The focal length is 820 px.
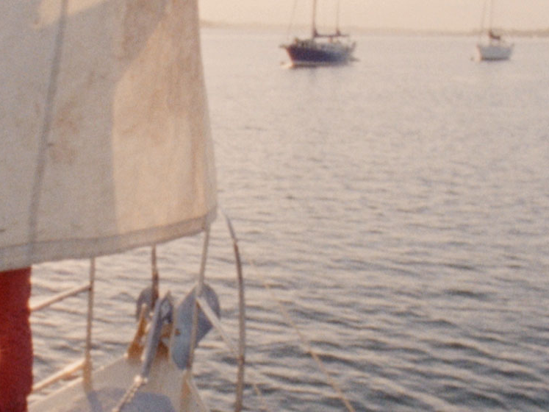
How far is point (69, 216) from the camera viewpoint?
2.37 metres

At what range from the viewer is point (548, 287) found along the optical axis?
1929 centimetres

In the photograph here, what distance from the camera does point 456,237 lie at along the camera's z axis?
23352mm

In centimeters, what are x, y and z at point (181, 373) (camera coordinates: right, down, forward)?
(-61, 111, 543)

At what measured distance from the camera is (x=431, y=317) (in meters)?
17.0

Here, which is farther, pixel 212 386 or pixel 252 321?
pixel 252 321

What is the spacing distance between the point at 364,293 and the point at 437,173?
16.4m

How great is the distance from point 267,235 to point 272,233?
0.23m

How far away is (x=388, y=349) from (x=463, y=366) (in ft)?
4.33

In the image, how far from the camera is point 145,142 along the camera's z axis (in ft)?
8.44

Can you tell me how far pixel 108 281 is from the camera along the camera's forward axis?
58.9ft

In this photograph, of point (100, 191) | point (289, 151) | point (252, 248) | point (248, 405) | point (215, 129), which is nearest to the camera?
point (100, 191)

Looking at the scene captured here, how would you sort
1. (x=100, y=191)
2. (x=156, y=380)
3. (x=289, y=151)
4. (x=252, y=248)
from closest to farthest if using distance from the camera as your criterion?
(x=100, y=191) → (x=156, y=380) → (x=252, y=248) → (x=289, y=151)

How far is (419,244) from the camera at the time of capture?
22336mm

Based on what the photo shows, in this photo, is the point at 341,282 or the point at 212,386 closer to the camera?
the point at 212,386

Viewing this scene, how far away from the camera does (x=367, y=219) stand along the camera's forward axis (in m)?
25.3

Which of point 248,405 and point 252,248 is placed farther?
point 252,248

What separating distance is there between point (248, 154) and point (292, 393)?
2476cm

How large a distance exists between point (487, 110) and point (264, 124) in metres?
20.5

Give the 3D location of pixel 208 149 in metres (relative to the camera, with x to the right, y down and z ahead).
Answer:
(-0.24, -0.20, 2.97)

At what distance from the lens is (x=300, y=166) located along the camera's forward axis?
3498 cm

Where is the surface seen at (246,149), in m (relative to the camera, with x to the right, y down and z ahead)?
(-1.35, -2.68, 39.26)

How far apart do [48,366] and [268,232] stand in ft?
34.7
